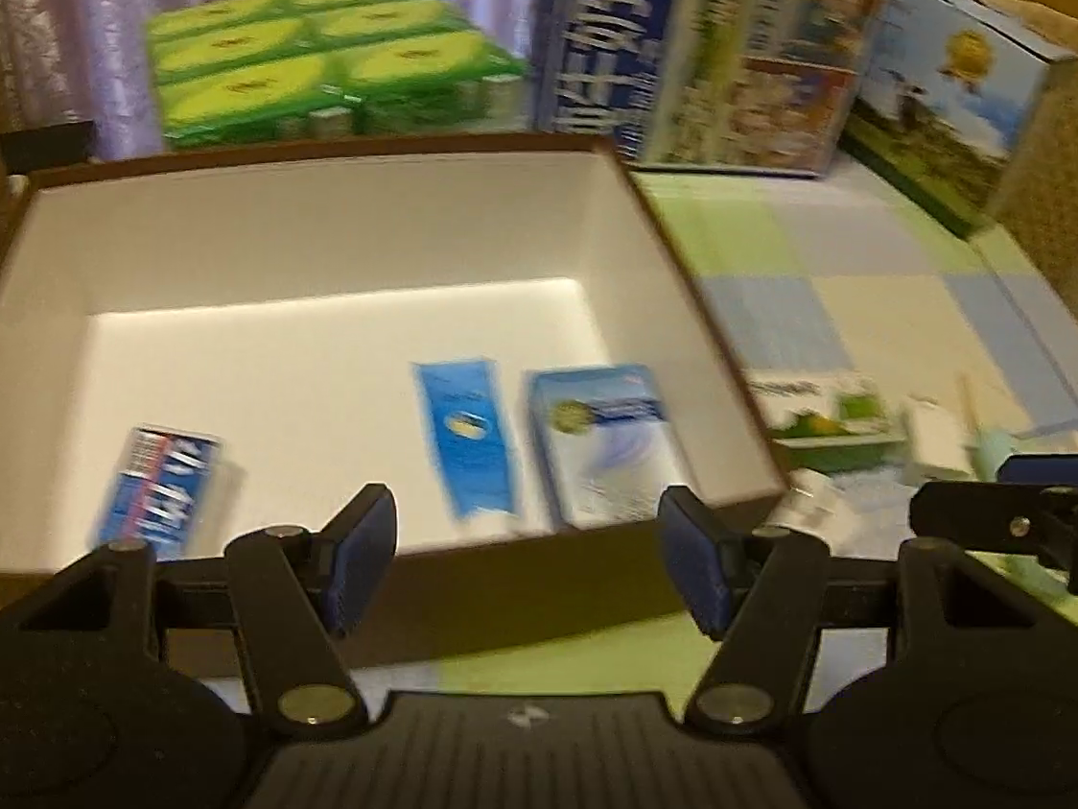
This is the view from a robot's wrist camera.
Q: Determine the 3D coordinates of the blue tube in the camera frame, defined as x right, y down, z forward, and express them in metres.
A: (-0.032, 0.067, 0.372)
